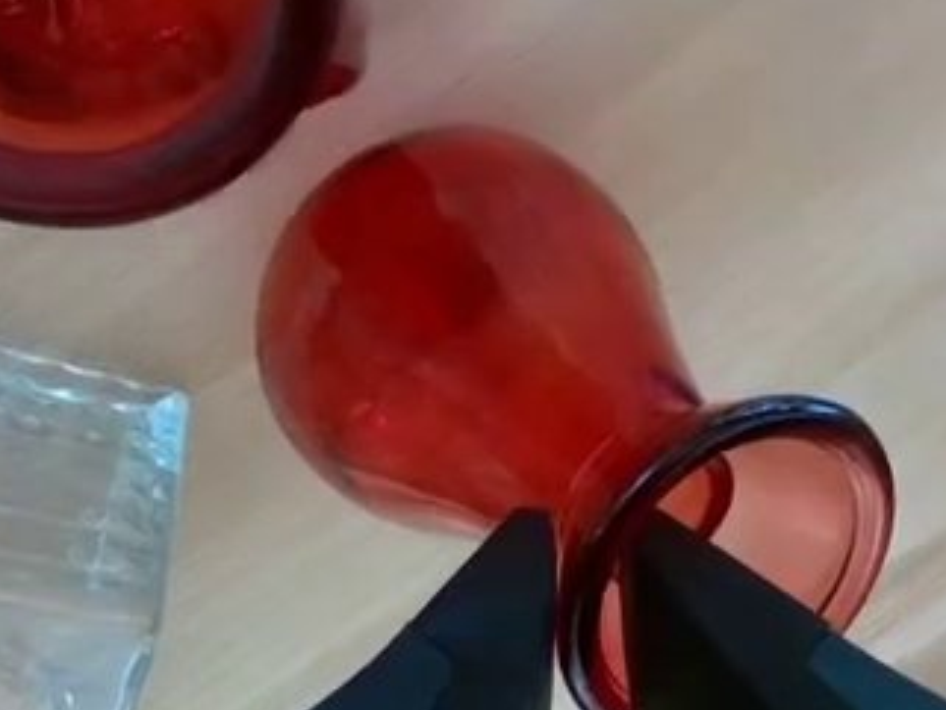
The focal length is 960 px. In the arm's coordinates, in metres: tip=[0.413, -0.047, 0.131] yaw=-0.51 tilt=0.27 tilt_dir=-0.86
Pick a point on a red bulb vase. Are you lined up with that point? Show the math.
Red bulb vase: pixel (484, 355)
Going straight down, the gripper lands at: (425, 278)
Gap right in the image ≈ -0.004 m
Gap up in the image ≈ 0.011 m, ignoring height (the point only appears below the landing spot because of the viewpoint)
Image right, in the arm's axes = (cos(yaw), sin(yaw)) = (cos(-0.51), sin(-0.51)) = (0.873, -0.488)
Image up, in the arm's axes = (-sin(yaw), cos(yaw)) = (0.488, 0.873)
Move = gap right × image right + gap up × image up = -0.004 × (0.873, -0.488) + 0.011 × (0.488, 0.873) = (0.002, 0.012) m
Target = tip + move = (0.413, -0.047) + (0.002, 0.012) = (0.415, -0.035) m
Distance to move = √(0.002² + 0.012²) = 0.012 m
Lined up (within 0.02 m)? 0.012 < 0.02, so yes
